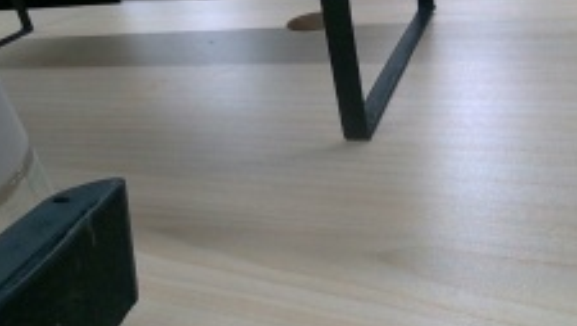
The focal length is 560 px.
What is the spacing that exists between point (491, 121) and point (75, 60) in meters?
0.343

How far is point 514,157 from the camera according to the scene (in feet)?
0.776

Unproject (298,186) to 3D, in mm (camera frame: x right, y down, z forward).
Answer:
(5, 10, 248)

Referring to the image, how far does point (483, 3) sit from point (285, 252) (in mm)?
295

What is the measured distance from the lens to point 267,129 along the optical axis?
29.9cm

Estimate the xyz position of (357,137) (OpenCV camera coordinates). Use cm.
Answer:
(3.4, -1.2, 27.0)

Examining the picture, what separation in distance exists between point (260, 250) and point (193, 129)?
0.396 ft

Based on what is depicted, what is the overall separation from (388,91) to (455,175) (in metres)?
0.086

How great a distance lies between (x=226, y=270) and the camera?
0.682 ft

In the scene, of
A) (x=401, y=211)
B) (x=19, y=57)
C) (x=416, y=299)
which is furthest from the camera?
(x=19, y=57)

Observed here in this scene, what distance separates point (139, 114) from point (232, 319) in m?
0.196

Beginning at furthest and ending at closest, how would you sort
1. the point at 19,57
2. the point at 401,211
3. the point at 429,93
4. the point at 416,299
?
the point at 19,57, the point at 429,93, the point at 401,211, the point at 416,299

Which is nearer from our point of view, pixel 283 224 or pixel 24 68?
pixel 283 224

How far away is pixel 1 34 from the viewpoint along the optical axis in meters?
0.594

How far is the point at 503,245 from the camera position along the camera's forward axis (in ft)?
0.630

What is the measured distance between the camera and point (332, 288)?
0.190 meters

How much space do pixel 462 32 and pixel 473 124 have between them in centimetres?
13.2

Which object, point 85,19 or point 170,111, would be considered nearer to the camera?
point 170,111

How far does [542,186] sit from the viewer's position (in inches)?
8.55

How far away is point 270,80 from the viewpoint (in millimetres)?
355

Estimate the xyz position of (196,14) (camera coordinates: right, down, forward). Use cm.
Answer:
(-8.5, -13.8, 52.6)

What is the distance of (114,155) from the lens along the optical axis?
30.4 cm

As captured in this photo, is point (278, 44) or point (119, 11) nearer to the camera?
point (278, 44)
